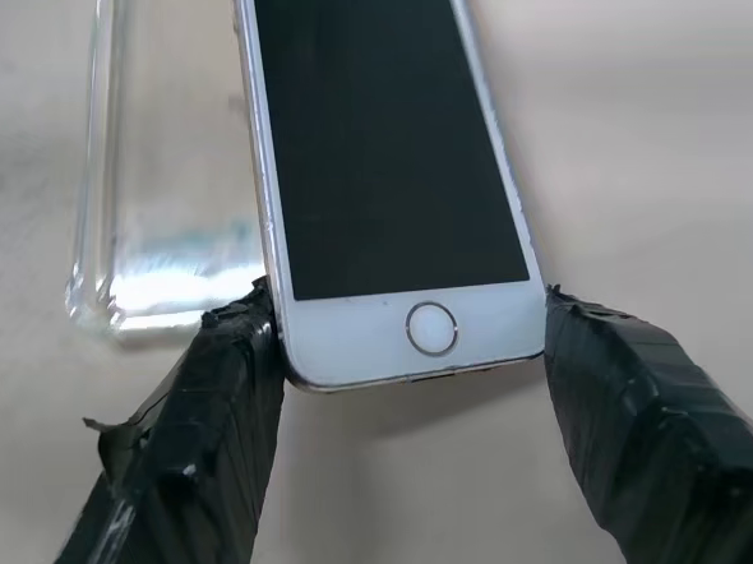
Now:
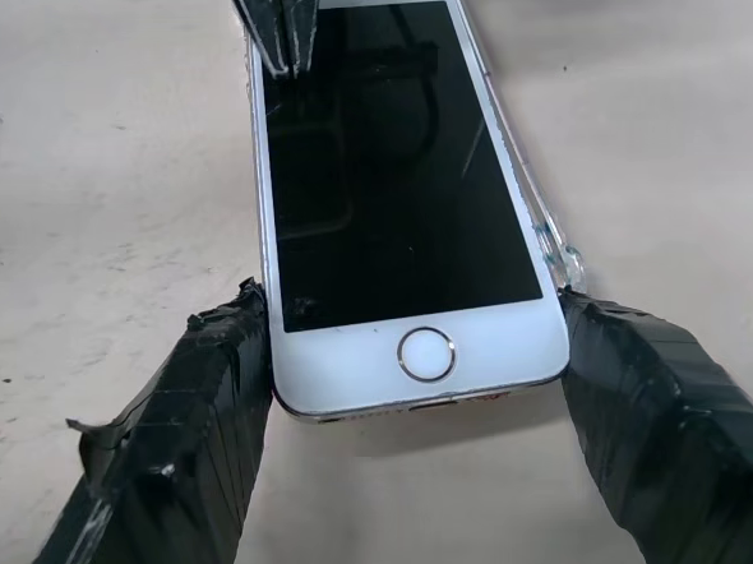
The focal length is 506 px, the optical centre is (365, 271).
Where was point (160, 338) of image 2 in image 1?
[10, 265]
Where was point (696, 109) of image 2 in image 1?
[555, 82]
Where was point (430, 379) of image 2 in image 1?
moved
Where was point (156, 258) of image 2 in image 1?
[18, 191]
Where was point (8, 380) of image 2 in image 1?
out of view
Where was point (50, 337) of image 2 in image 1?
out of view
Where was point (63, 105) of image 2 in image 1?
out of view
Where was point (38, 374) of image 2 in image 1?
out of view
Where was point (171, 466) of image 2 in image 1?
on the gripper
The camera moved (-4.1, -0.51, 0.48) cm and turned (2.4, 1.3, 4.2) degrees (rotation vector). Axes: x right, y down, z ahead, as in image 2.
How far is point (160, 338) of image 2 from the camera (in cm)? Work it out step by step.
Match in image 1: (10, 265)
Lens distortion: small
With the camera's turn undone = (10, 265) rotated by (-2.4, -1.3, -4.2) degrees = (-7, 313)
Shift in x = -7 - 160 = -167 px
Pixels from centre = -7 - 365 = -372 px
Depth = (focal length * move right - pixels from centre * move ahead) / shift = (506 * (-4.1) - (-372) * 0.48) / (-167) = (-2074.6 - (-178.56)) / (-167) = -1896.04 / (-167) = 11.4 cm
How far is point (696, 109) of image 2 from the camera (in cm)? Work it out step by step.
Match in image 1: (555, 82)
Lens distortion: small
With the camera's turn undone = (555, 82) rotated by (-2.4, -1.3, -4.2) degrees = (526, 95)
Shift in x = 526 - 696 = -170 px
Pixels from centre = 526 - 365 = 161 px
Depth = (focal length * move right - pixels from centre * move ahead) / shift = (506 * (-4.1) - 161 * 0.48) / (-170) = (-2074.6 - 77.28) / (-170) = -2151.88 / (-170) = 12.7 cm
